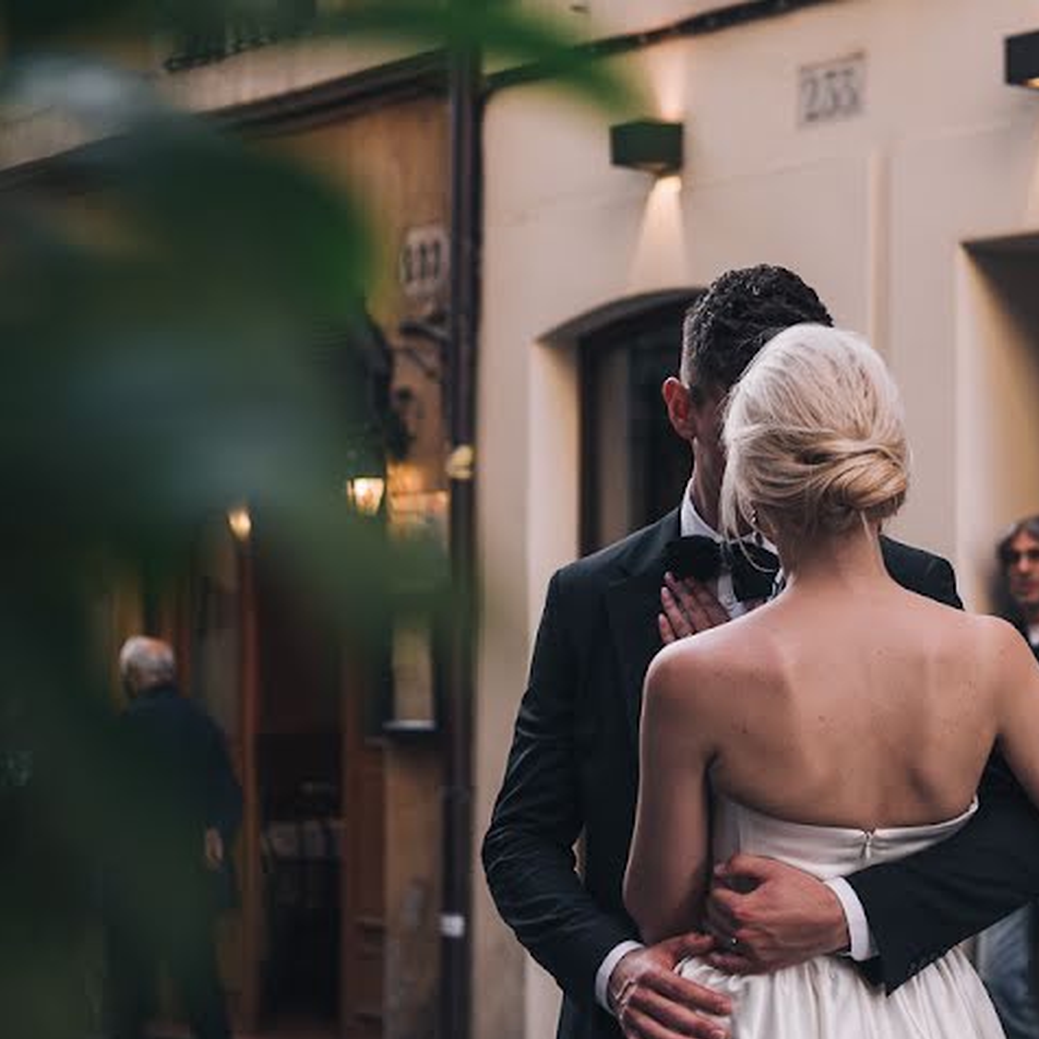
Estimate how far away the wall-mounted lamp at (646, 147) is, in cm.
1087.5
